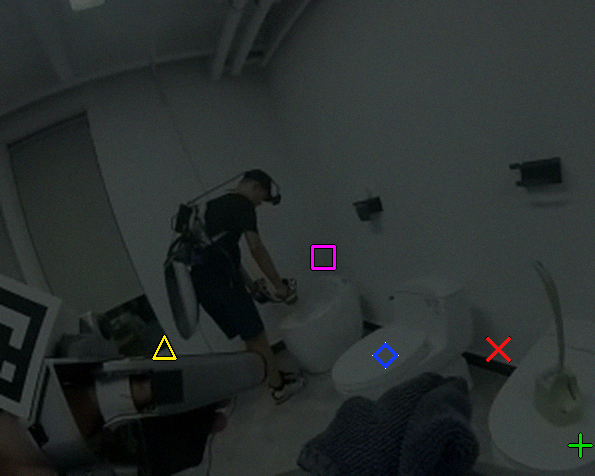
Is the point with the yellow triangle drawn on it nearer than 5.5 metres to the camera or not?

yes

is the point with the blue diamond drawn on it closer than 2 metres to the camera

yes

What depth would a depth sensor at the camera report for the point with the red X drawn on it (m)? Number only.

1.29

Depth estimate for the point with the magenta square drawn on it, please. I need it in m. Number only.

2.98

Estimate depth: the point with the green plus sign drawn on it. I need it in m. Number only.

0.37

